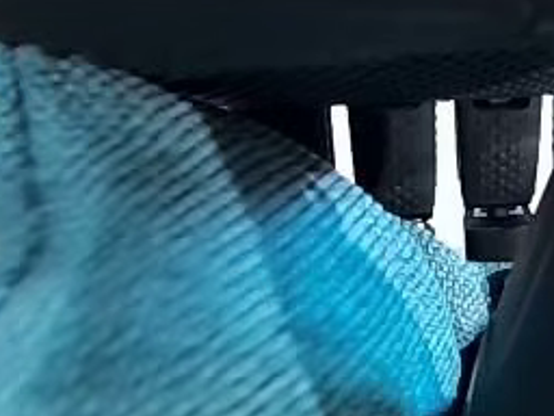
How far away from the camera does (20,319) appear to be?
0.075 m

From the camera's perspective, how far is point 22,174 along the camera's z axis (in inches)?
3.17

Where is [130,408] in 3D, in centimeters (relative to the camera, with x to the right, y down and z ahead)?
(-1.3, 1.8, 6.9)

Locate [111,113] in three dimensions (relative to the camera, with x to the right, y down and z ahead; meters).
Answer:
(-0.017, -0.011, 0.079)

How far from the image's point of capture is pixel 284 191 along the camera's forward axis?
0.076 meters

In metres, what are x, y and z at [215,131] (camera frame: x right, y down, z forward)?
(-0.006, -0.009, 0.078)

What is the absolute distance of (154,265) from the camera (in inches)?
2.93

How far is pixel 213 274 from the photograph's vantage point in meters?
0.073

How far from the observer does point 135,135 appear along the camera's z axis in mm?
79

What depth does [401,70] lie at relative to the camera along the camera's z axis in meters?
0.072

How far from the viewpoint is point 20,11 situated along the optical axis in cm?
6.8

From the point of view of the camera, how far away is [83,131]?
8.0 cm
